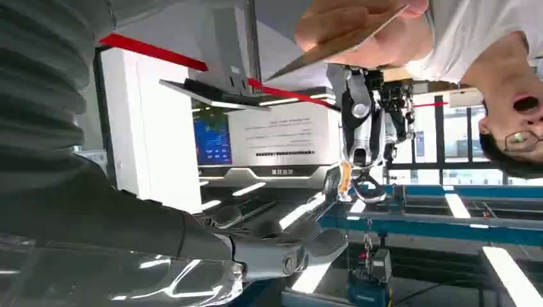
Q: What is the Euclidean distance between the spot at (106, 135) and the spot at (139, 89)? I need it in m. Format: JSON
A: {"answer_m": 0.618}
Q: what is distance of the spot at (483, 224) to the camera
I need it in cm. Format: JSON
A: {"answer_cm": 320.2}
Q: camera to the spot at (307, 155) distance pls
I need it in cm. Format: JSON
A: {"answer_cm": 656.4}
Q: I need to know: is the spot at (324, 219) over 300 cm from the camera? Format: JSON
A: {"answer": true}
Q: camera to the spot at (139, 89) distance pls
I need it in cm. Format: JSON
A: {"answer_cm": 297.1}
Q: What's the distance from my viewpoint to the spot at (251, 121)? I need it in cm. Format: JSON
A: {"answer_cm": 715.6}
